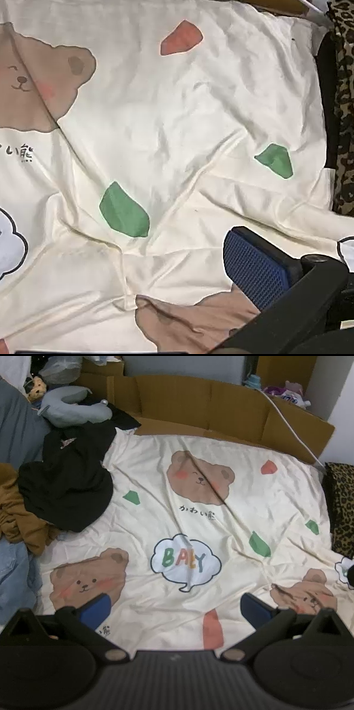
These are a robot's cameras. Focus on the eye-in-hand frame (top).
real distance the point at (33,49) to the point at (249,224): 39.7 centimetres
real distance the point at (351,282) to the point at (316,296): 1.5 centimetres
real distance the point at (128,41) to the point at (218,201): 28.3 centimetres
